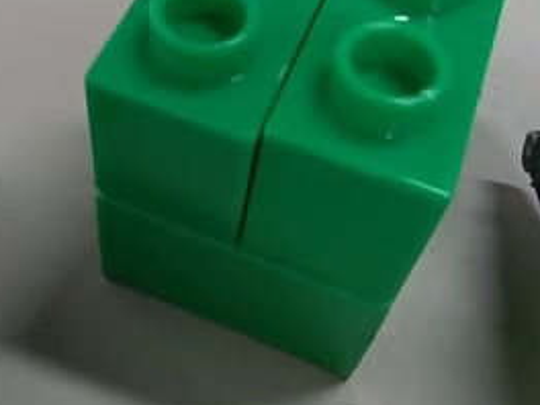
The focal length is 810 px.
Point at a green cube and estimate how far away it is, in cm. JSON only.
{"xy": [185, 82], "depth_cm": 6.9}
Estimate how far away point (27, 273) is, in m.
0.095
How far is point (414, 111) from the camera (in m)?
0.064
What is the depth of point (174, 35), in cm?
6.7
